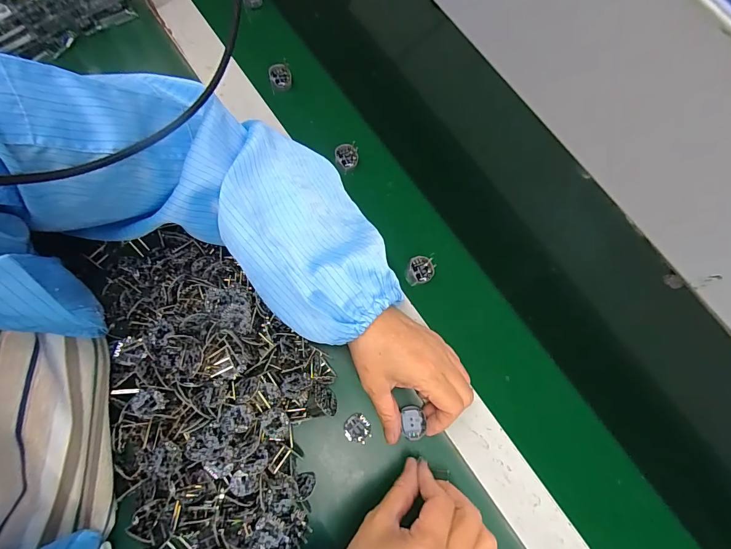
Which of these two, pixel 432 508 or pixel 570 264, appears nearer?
pixel 432 508

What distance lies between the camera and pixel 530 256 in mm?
821

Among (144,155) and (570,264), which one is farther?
(570,264)

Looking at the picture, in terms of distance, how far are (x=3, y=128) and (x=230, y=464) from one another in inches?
10.68

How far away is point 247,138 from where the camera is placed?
31.3cm

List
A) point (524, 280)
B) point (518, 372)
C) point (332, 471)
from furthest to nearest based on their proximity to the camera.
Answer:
point (524, 280), point (518, 372), point (332, 471)

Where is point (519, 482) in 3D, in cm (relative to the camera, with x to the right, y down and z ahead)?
(14.4, 19.5, 33.9)

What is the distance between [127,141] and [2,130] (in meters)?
0.067

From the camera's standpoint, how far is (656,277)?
0.700m

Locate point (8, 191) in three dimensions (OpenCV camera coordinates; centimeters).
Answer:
(-21.1, -4.9, 21.3)

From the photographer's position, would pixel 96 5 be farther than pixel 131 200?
Yes

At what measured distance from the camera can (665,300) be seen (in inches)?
28.47

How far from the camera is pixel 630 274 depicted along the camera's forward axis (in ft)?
2.367

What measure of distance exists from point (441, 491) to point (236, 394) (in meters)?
0.184

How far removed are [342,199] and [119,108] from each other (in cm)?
19.5

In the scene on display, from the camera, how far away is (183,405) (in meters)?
0.309

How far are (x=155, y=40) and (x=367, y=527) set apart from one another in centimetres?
57.3

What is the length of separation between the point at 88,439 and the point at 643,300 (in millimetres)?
914

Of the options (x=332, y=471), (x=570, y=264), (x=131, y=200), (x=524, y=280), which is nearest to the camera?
(x=131, y=200)

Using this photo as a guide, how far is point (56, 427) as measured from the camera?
0.241m

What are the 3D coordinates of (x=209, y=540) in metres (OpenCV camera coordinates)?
(-0.129, 0.220, 0.299)

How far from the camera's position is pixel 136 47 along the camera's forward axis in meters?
0.443

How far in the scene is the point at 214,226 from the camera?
12.37 inches
